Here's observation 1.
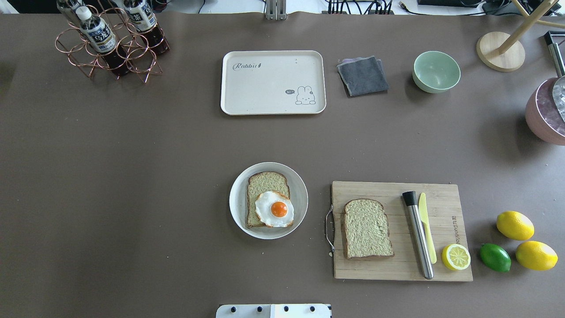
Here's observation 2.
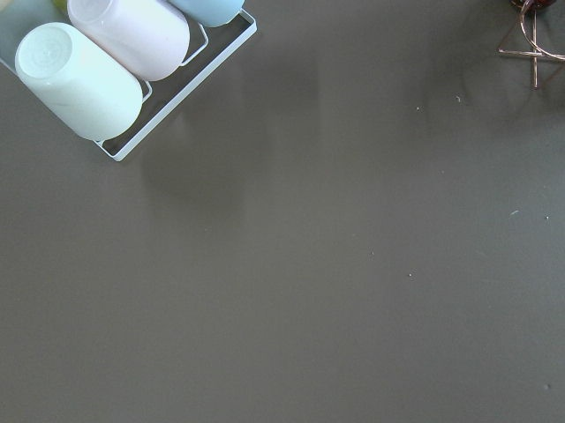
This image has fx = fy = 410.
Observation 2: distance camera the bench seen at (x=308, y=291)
~42 cm
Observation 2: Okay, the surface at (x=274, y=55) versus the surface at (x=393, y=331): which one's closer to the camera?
The surface at (x=393, y=331)
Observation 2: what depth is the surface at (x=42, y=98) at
~33 cm
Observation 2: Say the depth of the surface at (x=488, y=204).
~43 cm
